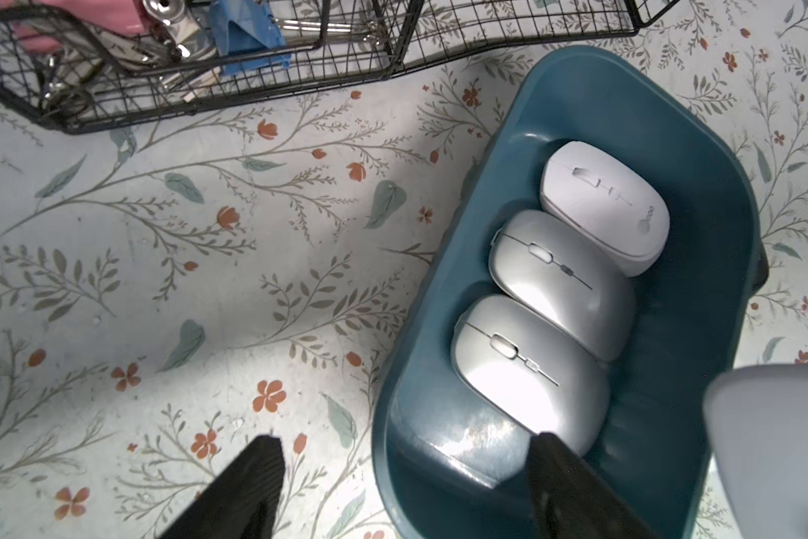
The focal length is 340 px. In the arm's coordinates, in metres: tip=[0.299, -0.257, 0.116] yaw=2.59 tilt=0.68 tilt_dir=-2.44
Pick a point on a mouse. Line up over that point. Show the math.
Mouse: pixel (517, 360)
Where the gripper would land: (355, 384)
Error right in the picture ≈ 0.089 m
Error up in the picture ≈ 0.012 m
Picture right, in the arm's axes = (cos(yaw), sin(yaw)) = (cos(2.59), sin(2.59)) = (-0.852, 0.524)
Picture up, in the arm's axes = (-sin(yaw), cos(yaw)) = (-0.524, -0.852)
Move = error right × picture right + error up × picture up = 0.089 × (-0.852, 0.524) + 0.012 × (-0.524, -0.852) = (-0.082, 0.036) m
Goal = tip + move = (0.299, -0.257) + (-0.082, 0.036) = (0.217, -0.221) m
Distance to move = √((-0.082)² + 0.036²) = 0.090 m
Already lined up (within 0.02 m)? 0.090 ≥ 0.02, so no
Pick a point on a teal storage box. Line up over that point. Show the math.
Teal storage box: pixel (449, 449)
Where the gripper would land: (355, 384)
Error right in the picture ≈ 0.056 m
Error up in the picture ≈ -0.037 m
Picture right, in the arm's axes = (cos(yaw), sin(yaw)) = (cos(2.59), sin(2.59)) = (-0.852, 0.524)
Picture up, in the arm's axes = (-sin(yaw), cos(yaw)) = (-0.524, -0.852)
Move = error right × picture right + error up × picture up = 0.056 × (-0.852, 0.524) + (-0.037) × (-0.524, -0.852) = (-0.028, 0.061) m
Goal = tip + move = (0.299, -0.257) + (-0.028, 0.061) = (0.271, -0.196) m
Distance to move = √((-0.028)² + 0.061²) = 0.067 m
Already lined up (within 0.02 m)? 0.067 ≥ 0.02, so no
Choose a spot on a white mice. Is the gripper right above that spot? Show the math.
White mice: pixel (594, 193)
Where the gripper would land: (355, 384)
Error right in the picture ≈ 0.146 m
Error up in the picture ≈ 0.108 m
Picture right, in the arm's axes = (cos(yaw), sin(yaw)) = (cos(2.59), sin(2.59)) = (-0.852, 0.524)
Picture up, in the arm's axes = (-sin(yaw), cos(yaw)) = (-0.524, -0.852)
Move = error right × picture right + error up × picture up = 0.146 × (-0.852, 0.524) + 0.108 × (-0.524, -0.852) = (-0.181, -0.016) m
Goal = tip + move = (0.299, -0.257) + (-0.181, -0.016) = (0.118, -0.273) m
Distance to move = √((-0.181)² + (-0.016)²) = 0.182 m
Lined up (within 0.02 m)? 0.182 ≥ 0.02, so no
